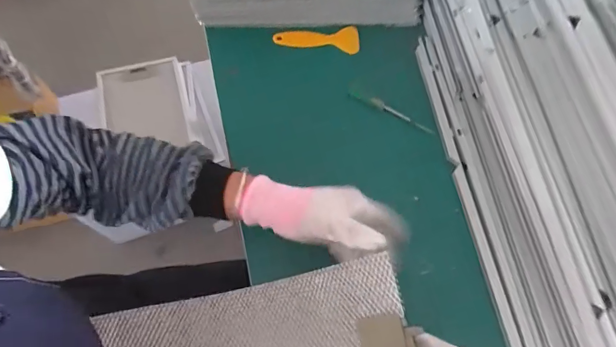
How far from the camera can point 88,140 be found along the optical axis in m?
0.35

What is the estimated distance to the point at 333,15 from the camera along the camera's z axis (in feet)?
1.96

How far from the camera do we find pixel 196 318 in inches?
15.65

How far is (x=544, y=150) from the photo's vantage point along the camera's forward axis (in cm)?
42.0

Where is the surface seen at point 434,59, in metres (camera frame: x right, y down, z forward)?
(0.184, -0.166, 0.545)

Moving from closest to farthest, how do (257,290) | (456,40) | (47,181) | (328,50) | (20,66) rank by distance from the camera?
(47,181) → (257,290) → (456,40) → (328,50) → (20,66)

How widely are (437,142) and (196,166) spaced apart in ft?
1.02

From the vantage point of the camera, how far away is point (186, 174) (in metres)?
0.36

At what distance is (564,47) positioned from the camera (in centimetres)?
41.5

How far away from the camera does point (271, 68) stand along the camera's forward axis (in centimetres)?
58.6

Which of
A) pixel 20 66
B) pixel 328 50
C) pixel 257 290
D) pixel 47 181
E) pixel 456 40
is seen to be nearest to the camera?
pixel 47 181

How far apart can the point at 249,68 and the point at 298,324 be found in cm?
38.9

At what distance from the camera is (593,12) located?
399 millimetres

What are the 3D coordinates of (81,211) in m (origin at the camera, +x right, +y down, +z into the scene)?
(-0.238, 0.040, 0.394)

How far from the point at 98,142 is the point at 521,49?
0.48 meters

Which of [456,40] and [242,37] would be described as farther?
[242,37]

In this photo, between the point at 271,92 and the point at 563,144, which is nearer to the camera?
the point at 563,144

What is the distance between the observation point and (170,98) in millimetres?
1084

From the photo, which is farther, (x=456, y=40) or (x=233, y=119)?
(x=233, y=119)

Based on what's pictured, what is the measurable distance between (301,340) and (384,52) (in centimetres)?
41.7

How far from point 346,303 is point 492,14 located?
394mm

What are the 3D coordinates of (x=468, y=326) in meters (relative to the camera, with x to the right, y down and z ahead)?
(0.182, 0.173, 0.425)

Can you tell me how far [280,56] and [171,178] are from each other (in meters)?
0.30
